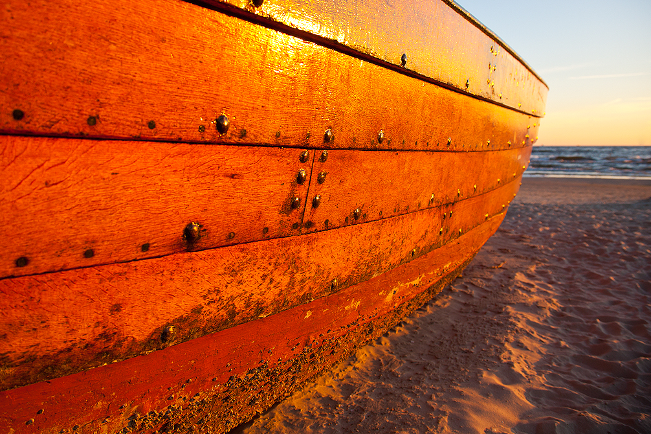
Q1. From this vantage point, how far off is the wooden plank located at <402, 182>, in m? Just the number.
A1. 1.78

